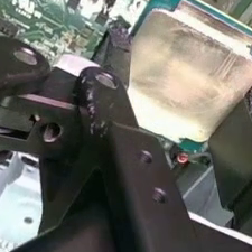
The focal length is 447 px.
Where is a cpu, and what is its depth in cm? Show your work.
Pixel: (193, 76)
Edge pixels: (131, 42), (240, 100)
Apparent size = sqrt((240 - 131)^2 + (100 - 42)^2) = 123 px
Physical size ≈ 4.2 cm
Depth = focal length * physical size / apparent size = 447 * 4.2 / 123 = 15.3 cm
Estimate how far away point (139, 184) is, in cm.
7.8
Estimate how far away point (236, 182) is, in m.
0.132
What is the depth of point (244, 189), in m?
0.128
